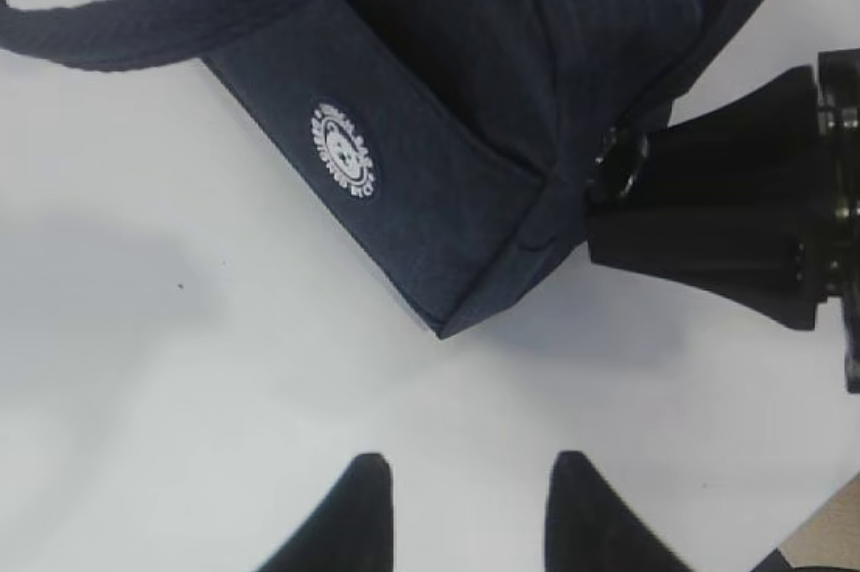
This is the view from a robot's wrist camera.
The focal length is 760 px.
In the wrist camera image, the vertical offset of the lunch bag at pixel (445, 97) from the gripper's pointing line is 56 millimeters up.
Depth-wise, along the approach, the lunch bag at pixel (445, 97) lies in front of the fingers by 102 millimeters.
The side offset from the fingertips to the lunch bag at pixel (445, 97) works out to 7 millimeters left.
